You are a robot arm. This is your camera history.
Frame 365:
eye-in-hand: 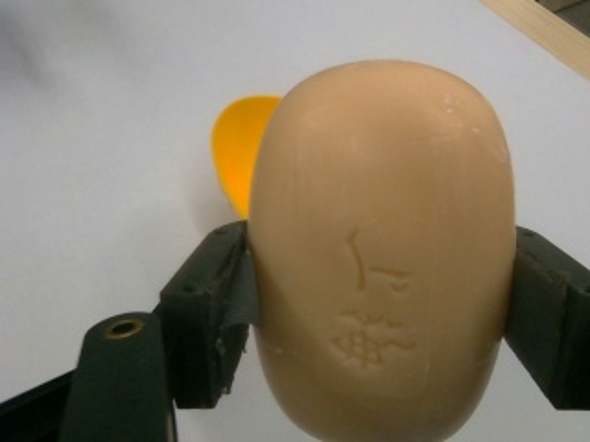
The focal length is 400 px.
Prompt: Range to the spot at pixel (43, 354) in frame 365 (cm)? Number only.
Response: 21.2

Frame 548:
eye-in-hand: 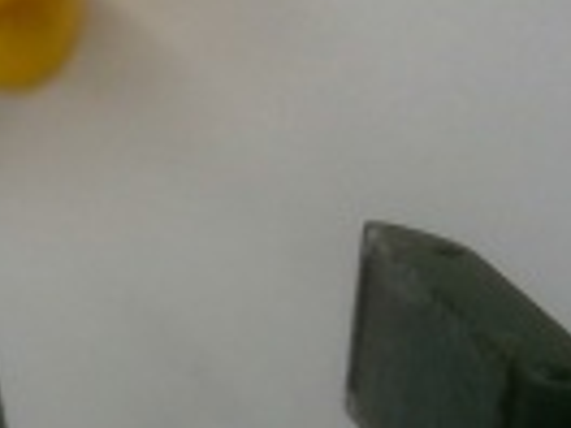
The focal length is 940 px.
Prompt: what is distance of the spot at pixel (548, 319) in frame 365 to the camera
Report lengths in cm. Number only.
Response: 7.1

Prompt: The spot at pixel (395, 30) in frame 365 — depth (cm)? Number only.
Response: 34.7

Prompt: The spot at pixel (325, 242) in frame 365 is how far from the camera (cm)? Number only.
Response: 7.6

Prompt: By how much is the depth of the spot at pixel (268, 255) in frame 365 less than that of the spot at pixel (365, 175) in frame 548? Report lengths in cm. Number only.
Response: 13.3

